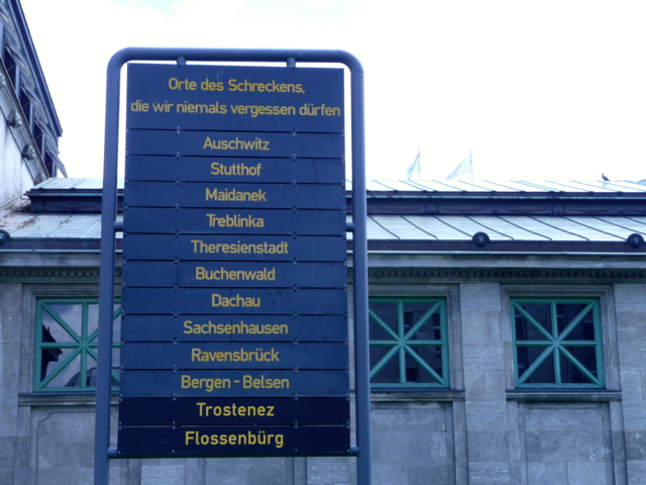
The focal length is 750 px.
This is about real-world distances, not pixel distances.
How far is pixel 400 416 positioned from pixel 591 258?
5152 mm

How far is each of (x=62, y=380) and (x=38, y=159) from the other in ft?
37.6

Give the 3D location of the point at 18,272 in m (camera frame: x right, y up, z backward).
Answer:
(-6.00, -0.59, -14.88)

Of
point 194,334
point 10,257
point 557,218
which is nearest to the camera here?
point 194,334

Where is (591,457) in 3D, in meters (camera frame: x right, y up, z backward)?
(5.45, -4.34, -15.27)

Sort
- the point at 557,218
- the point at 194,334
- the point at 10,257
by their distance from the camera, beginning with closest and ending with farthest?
the point at 194,334
the point at 10,257
the point at 557,218

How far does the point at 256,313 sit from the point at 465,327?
8.10 m

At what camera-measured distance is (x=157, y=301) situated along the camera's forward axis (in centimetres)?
840

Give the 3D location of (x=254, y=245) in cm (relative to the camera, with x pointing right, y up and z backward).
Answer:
(-77, -3, -858)

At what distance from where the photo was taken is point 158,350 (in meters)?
8.29

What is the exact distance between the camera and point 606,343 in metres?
15.9

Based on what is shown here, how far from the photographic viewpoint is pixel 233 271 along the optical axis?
27.9 feet

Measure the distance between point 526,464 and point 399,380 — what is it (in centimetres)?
302

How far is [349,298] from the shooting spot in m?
15.3

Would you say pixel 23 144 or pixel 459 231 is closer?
pixel 459 231

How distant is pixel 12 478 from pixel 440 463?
8235mm

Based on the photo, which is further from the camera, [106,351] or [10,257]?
[10,257]

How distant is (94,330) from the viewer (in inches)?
599

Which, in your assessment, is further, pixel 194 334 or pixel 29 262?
pixel 29 262

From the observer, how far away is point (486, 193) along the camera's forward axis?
19.9m

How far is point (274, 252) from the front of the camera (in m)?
8.61

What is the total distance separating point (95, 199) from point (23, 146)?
15.1 ft

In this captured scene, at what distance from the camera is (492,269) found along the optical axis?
1566cm
